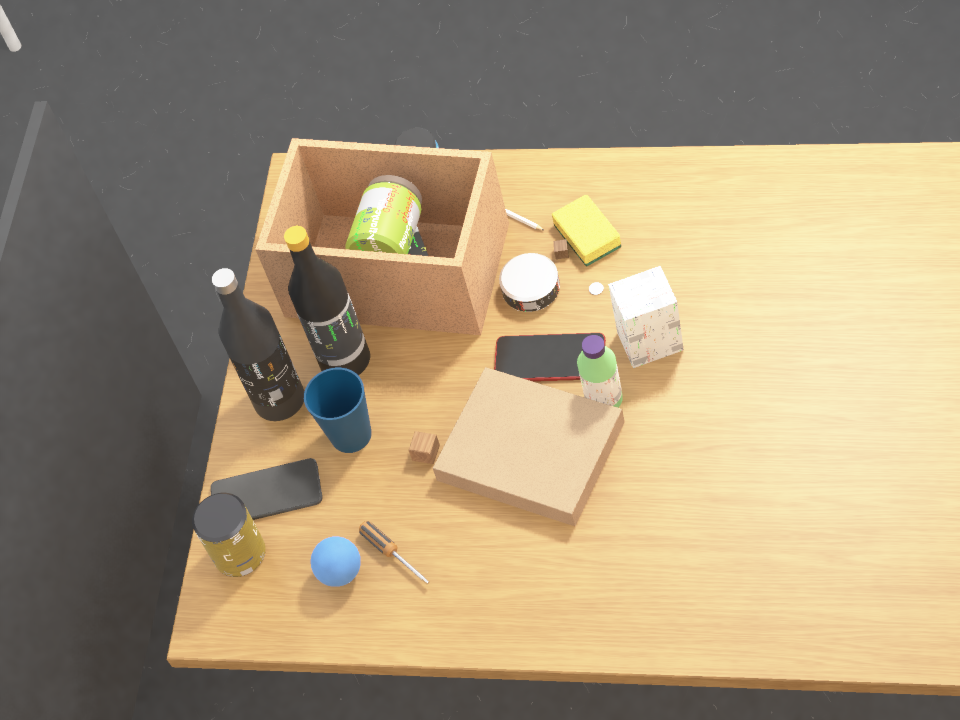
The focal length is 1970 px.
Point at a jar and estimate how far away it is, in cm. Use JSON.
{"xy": [386, 216], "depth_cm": 275.5}
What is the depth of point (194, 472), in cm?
366.6
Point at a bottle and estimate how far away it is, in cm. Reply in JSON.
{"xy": [599, 372], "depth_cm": 263.4}
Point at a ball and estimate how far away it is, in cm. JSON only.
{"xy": [335, 561], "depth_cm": 258.6}
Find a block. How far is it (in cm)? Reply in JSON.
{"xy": [561, 249], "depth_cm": 285.8}
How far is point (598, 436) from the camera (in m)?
2.656
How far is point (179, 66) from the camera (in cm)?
424.1
